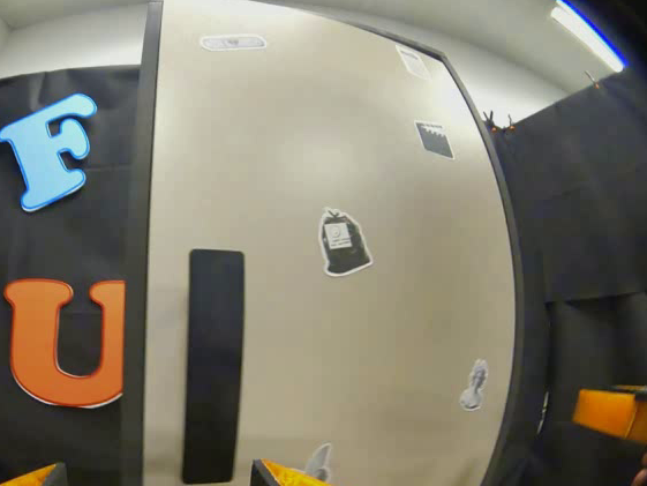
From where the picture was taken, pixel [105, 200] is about 0.67 m away.
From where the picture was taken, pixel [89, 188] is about 0.67 m away.
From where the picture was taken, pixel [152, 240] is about 0.23 m away.
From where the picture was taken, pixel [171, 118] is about 0.26 m away.
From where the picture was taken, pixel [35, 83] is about 0.70 m away.
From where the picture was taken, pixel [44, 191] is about 0.63 m away.
